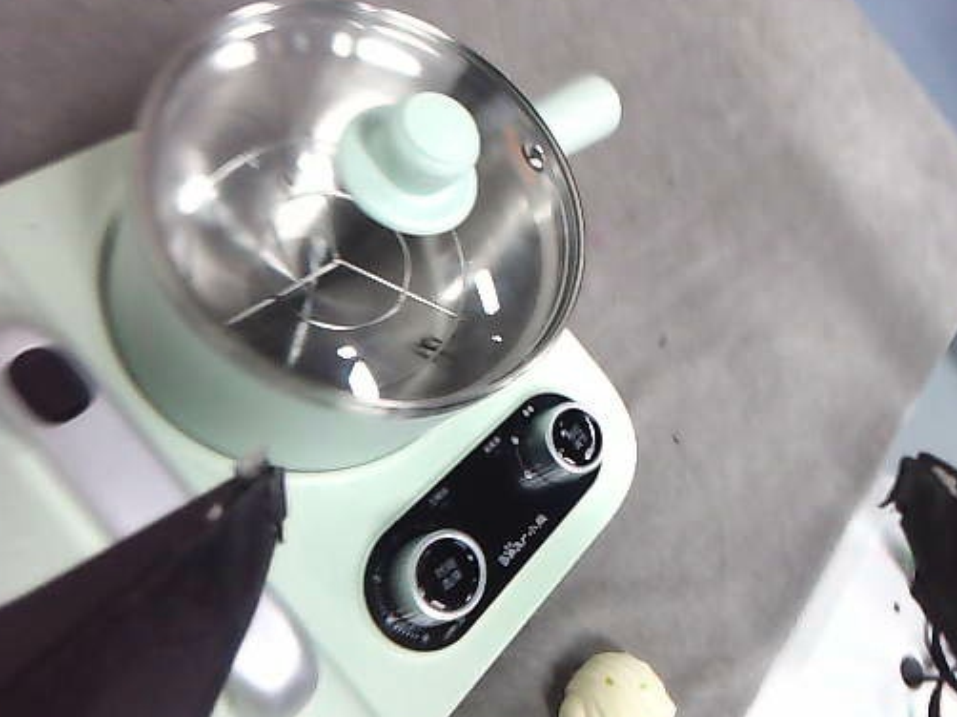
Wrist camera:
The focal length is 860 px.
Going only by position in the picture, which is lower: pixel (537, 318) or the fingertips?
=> The fingertips.
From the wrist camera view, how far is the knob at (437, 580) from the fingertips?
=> 22.8cm.
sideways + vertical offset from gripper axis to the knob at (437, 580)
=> 6.0cm to the left, 15.0cm down.
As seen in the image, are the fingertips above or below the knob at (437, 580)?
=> Above.
